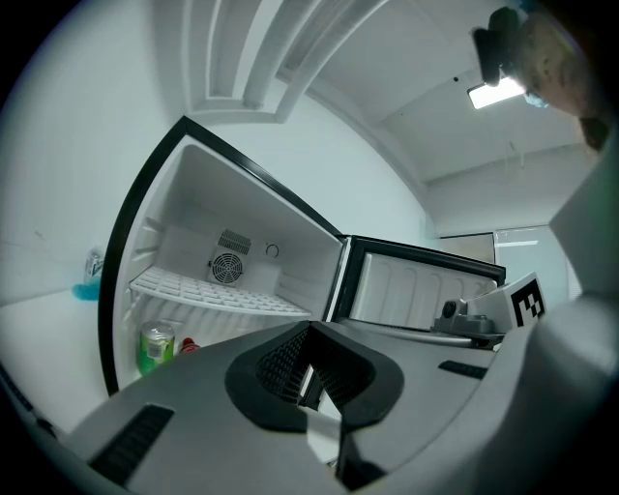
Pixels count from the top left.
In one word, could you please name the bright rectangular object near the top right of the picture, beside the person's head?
Light
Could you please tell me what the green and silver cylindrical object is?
It is a drink can.
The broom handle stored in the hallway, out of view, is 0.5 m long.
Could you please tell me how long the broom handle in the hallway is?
0.5 m long
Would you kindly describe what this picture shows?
A wide-angle view past a gripper shows an open mini fridge with a white interior and a few items inside, in a white room with part of a person's face at the upper right.
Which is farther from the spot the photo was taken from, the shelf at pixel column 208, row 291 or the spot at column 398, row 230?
spot at column 398, row 230
